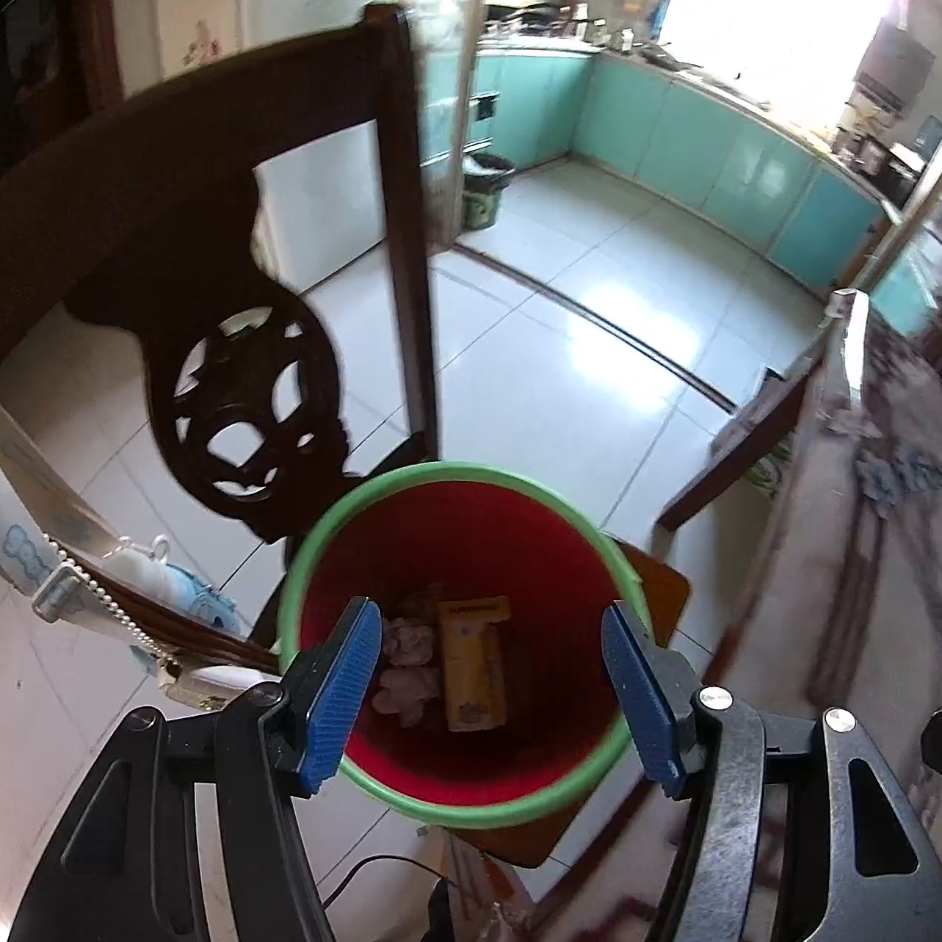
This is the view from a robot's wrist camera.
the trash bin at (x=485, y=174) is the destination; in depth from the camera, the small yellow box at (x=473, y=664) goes farther
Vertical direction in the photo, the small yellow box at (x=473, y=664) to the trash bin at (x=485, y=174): up.
